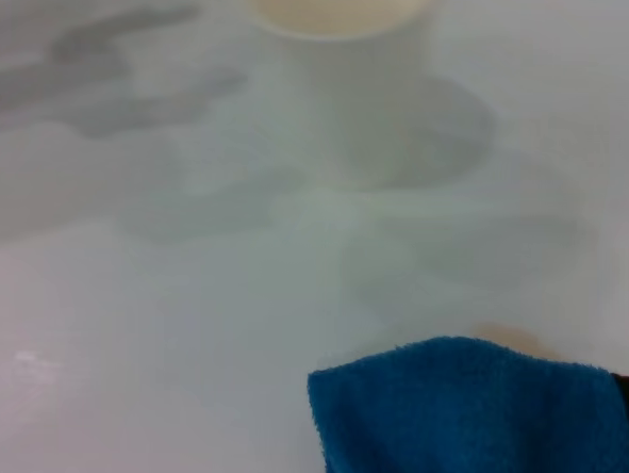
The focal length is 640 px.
The distance from the camera to the cup at [337, 7] is 26 centimetres.
The distance from the camera to the spot at pixel [53, 104] is 33 centimetres.
The distance from the camera to the spot at pixel [312, 273] is 26 centimetres.
The distance from the camera to the spot at pixel [149, 404] is 23 centimetres.
The distance from the camera to the spot at pixel [276, 190] is 29 centimetres.
